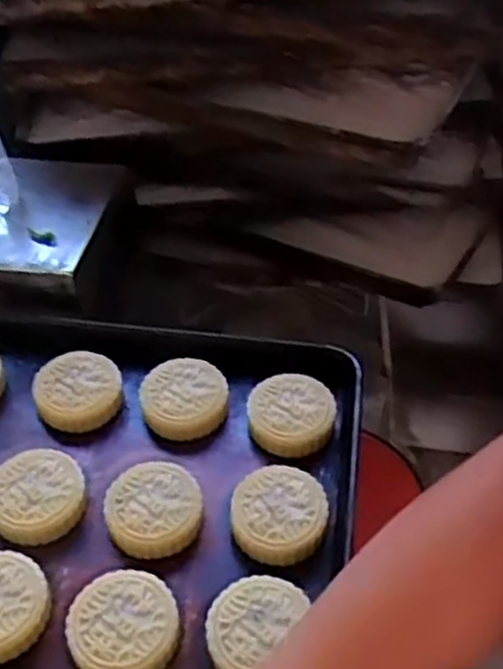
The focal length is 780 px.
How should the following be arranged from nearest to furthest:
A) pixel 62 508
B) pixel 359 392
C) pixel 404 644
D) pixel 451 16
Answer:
1. pixel 404 644
2. pixel 62 508
3. pixel 359 392
4. pixel 451 16

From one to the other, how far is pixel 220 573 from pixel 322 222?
1.779ft

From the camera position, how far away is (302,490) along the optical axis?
577 mm

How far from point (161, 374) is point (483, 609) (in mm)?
377

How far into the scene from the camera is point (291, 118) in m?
0.809

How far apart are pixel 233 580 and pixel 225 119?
19.96 inches

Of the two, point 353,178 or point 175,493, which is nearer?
point 175,493

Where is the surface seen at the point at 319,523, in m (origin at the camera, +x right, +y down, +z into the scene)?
(0.049, 0.135, 0.555)

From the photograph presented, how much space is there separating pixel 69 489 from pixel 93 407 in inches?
3.03

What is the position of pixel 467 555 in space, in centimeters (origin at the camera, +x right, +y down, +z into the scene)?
(9.7, 9.9, 34.8)

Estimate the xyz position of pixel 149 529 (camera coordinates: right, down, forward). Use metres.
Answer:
(-0.073, 0.140, 0.562)

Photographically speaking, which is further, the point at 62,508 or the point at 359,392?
the point at 359,392

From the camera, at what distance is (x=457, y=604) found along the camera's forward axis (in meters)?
0.349

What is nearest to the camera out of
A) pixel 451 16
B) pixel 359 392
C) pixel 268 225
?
pixel 359 392

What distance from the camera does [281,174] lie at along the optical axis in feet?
3.022

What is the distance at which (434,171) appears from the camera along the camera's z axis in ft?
3.049

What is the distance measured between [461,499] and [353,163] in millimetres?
539

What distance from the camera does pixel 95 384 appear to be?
65.2cm

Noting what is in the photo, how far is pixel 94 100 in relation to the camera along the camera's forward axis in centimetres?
94.9

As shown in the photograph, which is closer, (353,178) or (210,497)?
(210,497)

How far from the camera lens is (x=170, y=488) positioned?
1.917 feet

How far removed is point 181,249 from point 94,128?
18.4 cm

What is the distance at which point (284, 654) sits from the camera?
1.187ft
